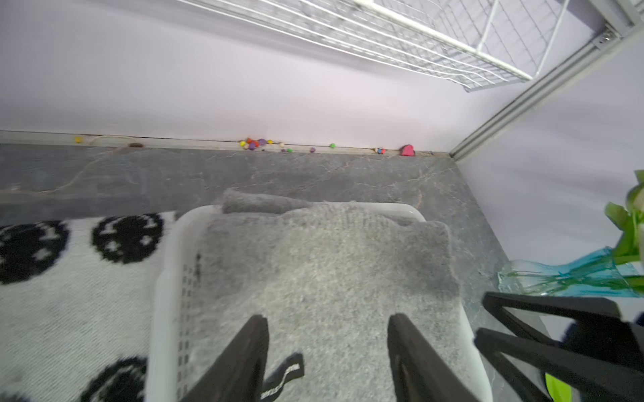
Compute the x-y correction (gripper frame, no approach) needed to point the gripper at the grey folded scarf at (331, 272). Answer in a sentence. Shift 0.9cm right and 8.4cm down.
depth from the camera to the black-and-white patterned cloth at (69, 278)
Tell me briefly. 21.4cm from the camera.
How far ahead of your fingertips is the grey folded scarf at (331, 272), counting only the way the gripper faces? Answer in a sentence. That'd be 11.6cm.
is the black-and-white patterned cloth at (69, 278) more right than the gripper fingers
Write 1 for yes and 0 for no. 0
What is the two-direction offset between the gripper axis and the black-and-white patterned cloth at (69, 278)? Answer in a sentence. You'd move 24.1cm left and 7.3cm down.
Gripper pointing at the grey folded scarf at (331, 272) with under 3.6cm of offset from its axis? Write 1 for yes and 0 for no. 0
